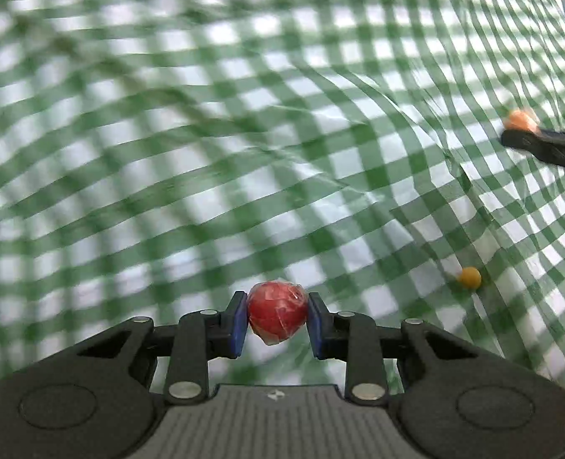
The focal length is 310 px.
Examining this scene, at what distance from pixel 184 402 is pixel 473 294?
32.7 cm

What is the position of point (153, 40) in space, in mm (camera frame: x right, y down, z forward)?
(-153, -225, 299)

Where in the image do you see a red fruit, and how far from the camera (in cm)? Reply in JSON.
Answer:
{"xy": [276, 311], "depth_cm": 13.1}

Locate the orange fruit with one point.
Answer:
(519, 120)

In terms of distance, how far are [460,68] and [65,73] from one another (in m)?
0.608

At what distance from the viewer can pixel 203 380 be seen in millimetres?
64

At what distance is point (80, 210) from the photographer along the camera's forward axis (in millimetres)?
334

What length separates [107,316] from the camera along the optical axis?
291 mm

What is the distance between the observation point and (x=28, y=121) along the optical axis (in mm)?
267

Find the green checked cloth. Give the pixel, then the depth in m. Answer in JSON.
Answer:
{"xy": [203, 132], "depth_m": 0.336}

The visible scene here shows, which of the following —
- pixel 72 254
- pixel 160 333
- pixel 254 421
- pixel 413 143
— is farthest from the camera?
pixel 413 143

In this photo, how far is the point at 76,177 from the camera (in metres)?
0.313

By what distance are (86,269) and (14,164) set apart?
0.173 meters

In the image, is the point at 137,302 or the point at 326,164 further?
the point at 326,164

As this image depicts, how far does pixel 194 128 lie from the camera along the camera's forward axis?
333mm

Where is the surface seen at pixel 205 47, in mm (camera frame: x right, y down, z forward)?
(-94, -223, 329)

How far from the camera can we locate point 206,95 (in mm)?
332

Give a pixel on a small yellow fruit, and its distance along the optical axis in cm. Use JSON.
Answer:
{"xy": [469, 276], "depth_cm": 29.7}

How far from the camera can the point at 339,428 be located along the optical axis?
50 millimetres

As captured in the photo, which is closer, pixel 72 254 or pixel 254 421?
pixel 254 421

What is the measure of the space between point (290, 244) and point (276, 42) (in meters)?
0.264
